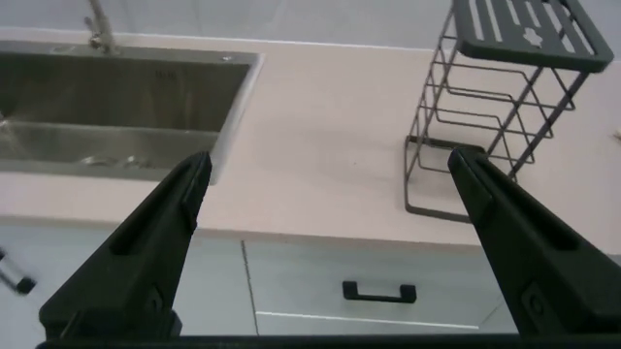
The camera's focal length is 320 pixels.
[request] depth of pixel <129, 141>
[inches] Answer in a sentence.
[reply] Looking through the camera, pixel <129, 141> is about 26.9 in away.
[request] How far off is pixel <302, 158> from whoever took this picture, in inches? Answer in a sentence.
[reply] Relative to the camera, pixel <302, 158> sits at a depth of 16.7 in.
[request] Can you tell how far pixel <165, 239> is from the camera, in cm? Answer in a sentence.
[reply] Looking through the camera, pixel <165, 239> is about 8.6 cm away.
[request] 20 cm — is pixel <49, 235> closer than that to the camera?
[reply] No.
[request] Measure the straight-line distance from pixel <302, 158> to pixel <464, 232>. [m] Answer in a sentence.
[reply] distance from pixel <302, 158> to pixel <464, 232> is roughly 0.213 m
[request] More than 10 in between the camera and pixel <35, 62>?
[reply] Yes.
